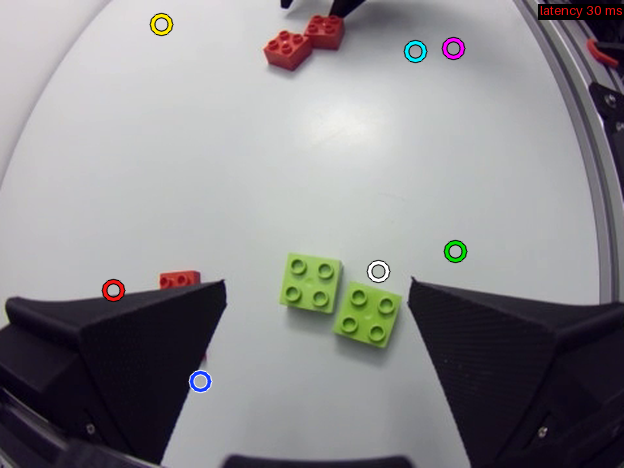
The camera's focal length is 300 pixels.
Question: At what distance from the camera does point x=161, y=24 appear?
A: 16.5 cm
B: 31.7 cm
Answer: B: 31.7 cm

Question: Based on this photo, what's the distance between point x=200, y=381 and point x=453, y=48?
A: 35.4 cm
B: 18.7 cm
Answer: A: 35.4 cm

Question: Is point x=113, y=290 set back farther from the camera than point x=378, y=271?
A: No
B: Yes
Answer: B: Yes

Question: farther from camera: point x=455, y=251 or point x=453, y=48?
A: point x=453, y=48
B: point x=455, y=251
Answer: A: point x=453, y=48

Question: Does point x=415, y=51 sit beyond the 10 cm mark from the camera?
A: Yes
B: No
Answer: A: Yes

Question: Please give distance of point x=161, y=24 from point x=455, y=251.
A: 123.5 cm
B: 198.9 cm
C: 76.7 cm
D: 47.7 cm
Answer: D: 47.7 cm

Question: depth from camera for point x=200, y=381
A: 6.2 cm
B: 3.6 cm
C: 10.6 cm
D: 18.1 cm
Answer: D: 18.1 cm

